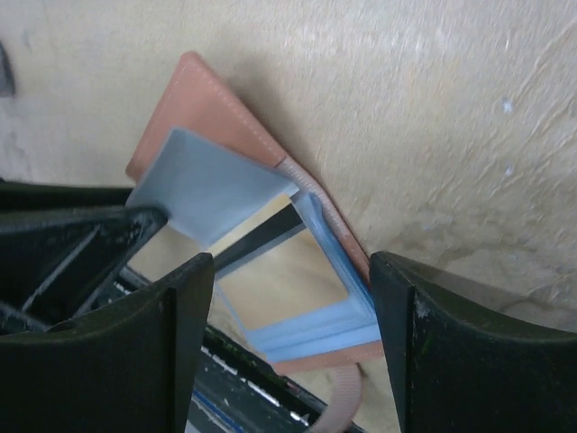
<question>Between the spot at (346, 124) and the spot at (19, 292), which is further from where the shot was taken?</question>
<answer>the spot at (19, 292)</answer>
<question>From the camera, how far is the spot at (244, 242)?</question>
<answer>18.0 centimetres</answer>
<question>Can you tell how far the spot at (110, 90) is from the camera?</question>
<answer>23.6 centimetres</answer>
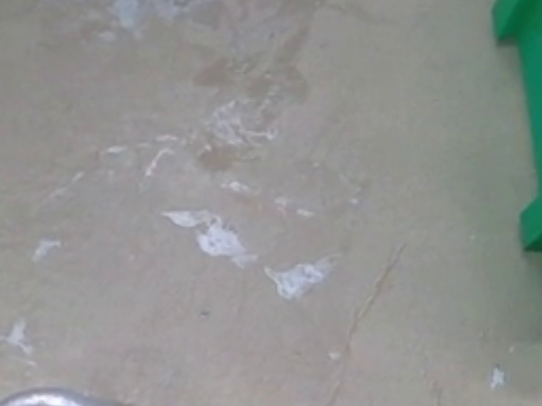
<question>From the camera, how far is the spot at (407, 375)?</question>
<answer>32.3 centimetres</answer>
<question>Can you tell how far the spot at (492, 242) is from the camera?</question>
<answer>33.7 centimetres</answer>
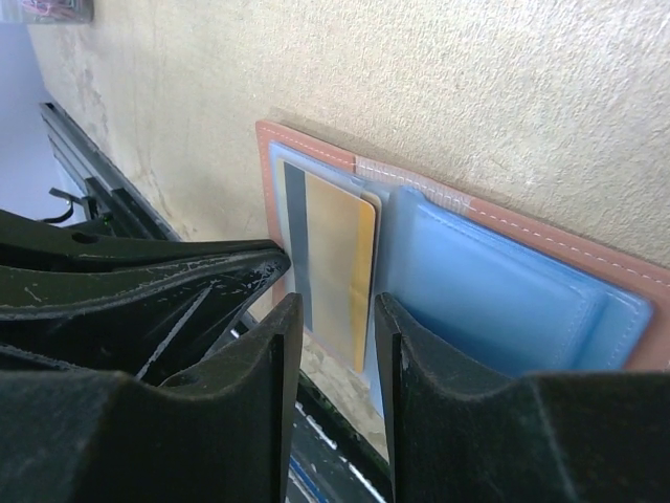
<question>From the camera, how far is the spot at (536, 20)?</question>
<answer>9.0 centimetres</answer>
<question>Can you tell how far the spot at (627, 137) is from the camera?</question>
<answer>8.4 centimetres</answer>
